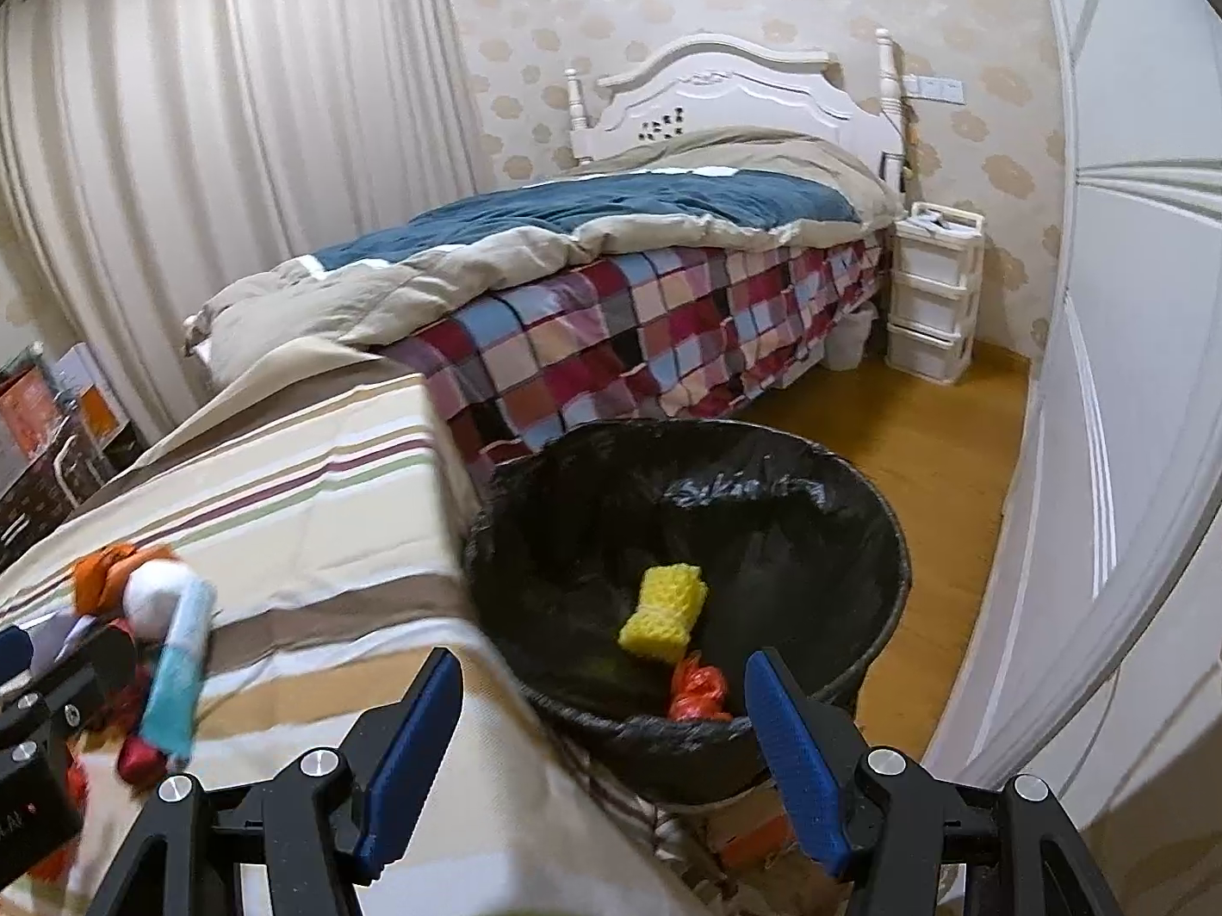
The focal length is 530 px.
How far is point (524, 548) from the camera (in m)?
0.39
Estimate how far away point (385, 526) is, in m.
0.24
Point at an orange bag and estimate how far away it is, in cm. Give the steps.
Location: (697, 690)
Opposite edges: (671, 687), (727, 686)
Span in pixels = sqrt((727 - 671)**2 + (687 - 686)**2) = 56 px
Real span ~ 3.9 cm
Distance = focal length * real span / span in pixels = 530 * 3.9 / 56 = 36.9 cm
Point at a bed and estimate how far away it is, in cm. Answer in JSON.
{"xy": [648, 314], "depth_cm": 76.8}
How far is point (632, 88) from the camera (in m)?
1.82
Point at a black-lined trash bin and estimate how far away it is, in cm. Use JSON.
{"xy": [880, 521], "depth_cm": 30.2}
